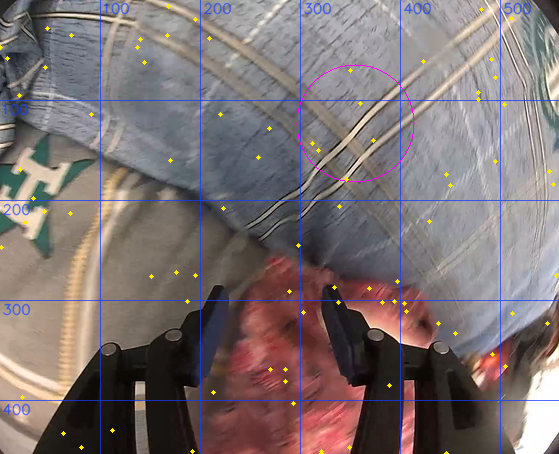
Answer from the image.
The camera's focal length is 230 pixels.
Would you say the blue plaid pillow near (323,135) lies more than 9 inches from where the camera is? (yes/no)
no

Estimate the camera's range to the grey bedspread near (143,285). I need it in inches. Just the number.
4.8

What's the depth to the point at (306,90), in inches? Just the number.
4.0

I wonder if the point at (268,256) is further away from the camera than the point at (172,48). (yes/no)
yes

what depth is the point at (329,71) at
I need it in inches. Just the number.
3.7

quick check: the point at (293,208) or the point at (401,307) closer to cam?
point at (293,208)

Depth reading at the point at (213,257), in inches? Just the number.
6.2

